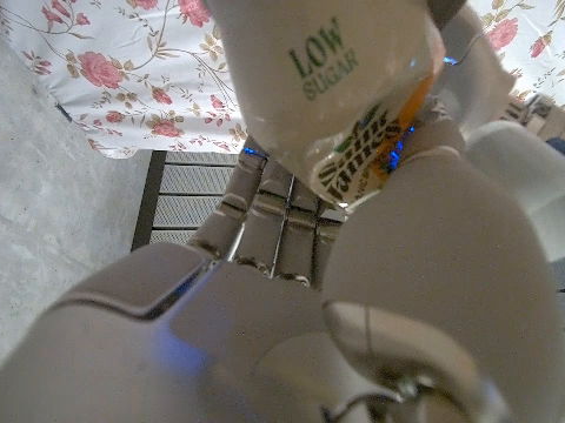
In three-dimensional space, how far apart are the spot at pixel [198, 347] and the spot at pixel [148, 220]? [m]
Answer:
about 1.578 m
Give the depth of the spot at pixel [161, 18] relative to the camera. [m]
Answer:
about 0.525 m
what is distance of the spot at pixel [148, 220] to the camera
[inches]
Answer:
about 57.9 in
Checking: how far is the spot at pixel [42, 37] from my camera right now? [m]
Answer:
about 0.573 m
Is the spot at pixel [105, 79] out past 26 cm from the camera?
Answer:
yep
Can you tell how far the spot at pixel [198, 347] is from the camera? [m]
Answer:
about 0.053 m
